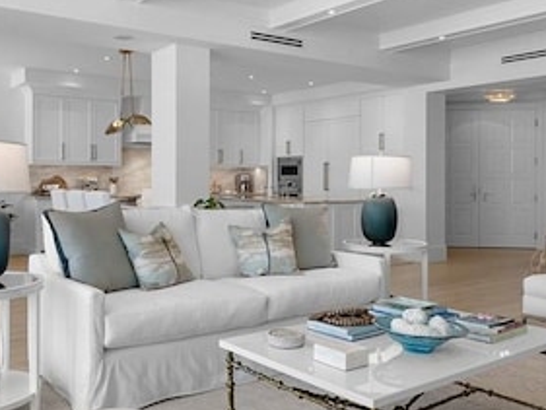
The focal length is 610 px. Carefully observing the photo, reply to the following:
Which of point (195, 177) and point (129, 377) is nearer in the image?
point (129, 377)

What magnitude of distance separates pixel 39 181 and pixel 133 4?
489cm

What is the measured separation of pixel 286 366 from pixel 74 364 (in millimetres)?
1227

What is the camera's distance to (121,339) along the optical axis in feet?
9.66

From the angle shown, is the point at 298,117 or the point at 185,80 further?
the point at 298,117

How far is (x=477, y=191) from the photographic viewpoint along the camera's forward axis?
33.2 ft

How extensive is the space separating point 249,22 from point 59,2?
1.94 metres

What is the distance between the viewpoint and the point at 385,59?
24.3ft

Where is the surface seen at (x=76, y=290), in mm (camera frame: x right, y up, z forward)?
(-966, -416, 2972)

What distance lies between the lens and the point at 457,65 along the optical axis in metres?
7.92

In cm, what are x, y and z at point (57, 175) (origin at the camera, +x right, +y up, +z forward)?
(-340, 47, 944)

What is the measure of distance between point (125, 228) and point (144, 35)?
2.57m

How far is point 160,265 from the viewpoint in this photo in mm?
3418

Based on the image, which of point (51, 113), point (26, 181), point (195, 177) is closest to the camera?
point (26, 181)

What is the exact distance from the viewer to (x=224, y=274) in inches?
154

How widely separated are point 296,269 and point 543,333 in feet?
5.28

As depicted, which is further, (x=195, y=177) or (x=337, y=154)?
(x=337, y=154)

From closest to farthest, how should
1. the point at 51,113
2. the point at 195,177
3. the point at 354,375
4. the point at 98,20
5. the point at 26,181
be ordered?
the point at 354,375 → the point at 26,181 → the point at 98,20 → the point at 195,177 → the point at 51,113

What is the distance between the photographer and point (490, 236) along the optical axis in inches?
395

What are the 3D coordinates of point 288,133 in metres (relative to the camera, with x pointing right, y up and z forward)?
(0.26, 1.26, 10.57)

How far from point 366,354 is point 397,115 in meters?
6.80

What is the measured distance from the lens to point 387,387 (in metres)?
2.12

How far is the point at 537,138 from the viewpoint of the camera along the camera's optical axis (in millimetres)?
9846
